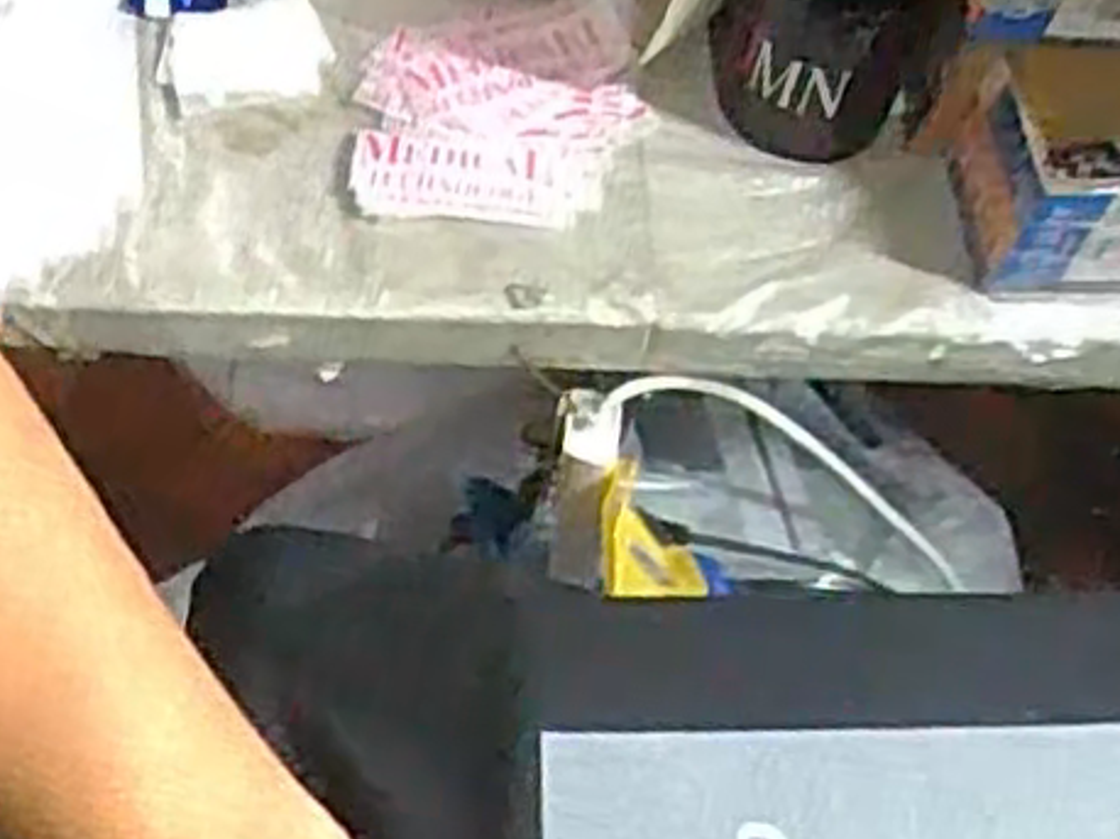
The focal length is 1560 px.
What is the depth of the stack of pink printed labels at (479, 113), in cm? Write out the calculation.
Endpoints: (357, 103), (646, 105)
Physical size ≈ 13.3 cm
Size in the image = √((646 − 357)² + (105 − 103)²) = 289 px
Distance from the camera = focal length × physical size / size in the image = 1560 × 13.3 / 289 = 71.8 cm
